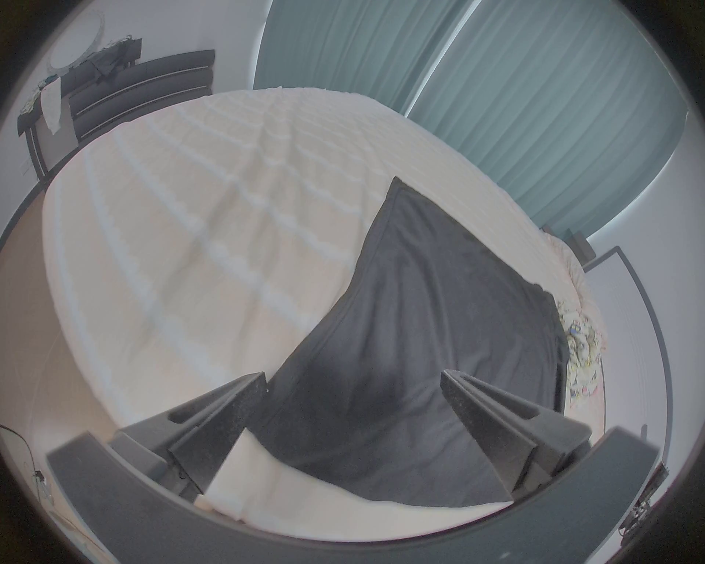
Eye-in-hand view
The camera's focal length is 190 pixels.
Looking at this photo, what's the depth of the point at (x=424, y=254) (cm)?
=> It's about 24.4 centimetres away.
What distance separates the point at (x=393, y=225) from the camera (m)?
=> Its depth is about 0.253 metres.
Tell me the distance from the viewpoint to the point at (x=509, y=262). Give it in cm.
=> Roughly 37.8 centimetres.
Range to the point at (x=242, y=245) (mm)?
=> That's 165 millimetres.
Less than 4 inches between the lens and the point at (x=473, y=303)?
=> no
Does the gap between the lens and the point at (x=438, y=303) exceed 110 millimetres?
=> yes
